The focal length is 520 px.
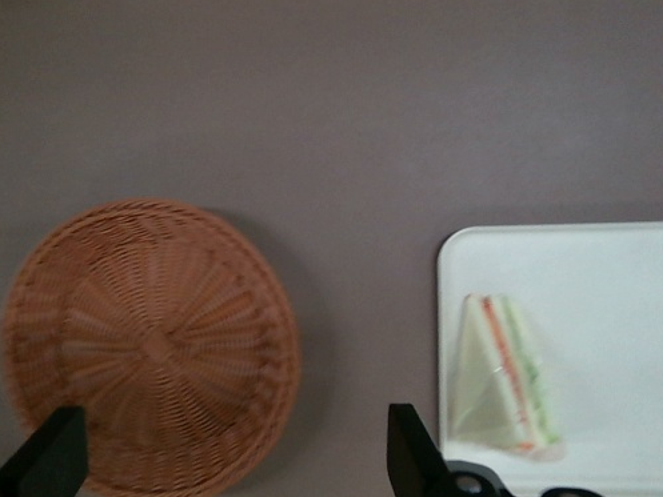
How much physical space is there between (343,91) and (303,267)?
0.590 ft

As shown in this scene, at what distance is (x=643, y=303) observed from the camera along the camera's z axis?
1.674 ft

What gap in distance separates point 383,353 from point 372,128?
0.738 ft

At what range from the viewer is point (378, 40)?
1.669ft

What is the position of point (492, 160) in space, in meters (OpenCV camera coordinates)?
(0.156, -0.086, 0.510)

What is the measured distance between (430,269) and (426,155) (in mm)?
113

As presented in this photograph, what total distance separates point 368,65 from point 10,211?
1.334 feet

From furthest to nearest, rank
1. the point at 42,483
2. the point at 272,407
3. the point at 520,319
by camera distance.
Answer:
the point at 520,319 > the point at 272,407 > the point at 42,483

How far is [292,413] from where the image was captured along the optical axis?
0.531m

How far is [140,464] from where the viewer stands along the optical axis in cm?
51.1

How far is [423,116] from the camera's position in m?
0.511

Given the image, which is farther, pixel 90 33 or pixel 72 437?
pixel 90 33

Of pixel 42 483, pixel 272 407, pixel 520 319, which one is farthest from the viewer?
pixel 520 319

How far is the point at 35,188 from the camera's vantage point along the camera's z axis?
529mm

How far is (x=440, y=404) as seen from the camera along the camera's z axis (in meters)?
0.523

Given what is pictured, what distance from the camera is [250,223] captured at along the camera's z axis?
52.2 centimetres

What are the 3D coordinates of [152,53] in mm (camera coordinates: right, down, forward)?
(-184, -201, 518)

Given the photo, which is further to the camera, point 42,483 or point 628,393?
point 628,393

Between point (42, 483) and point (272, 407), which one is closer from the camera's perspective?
point (42, 483)

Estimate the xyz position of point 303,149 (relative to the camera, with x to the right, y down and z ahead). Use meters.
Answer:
(-0.028, -0.099, 0.517)

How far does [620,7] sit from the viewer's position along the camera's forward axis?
0.499 meters

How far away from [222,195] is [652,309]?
433mm

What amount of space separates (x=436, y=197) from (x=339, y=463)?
286 millimetres
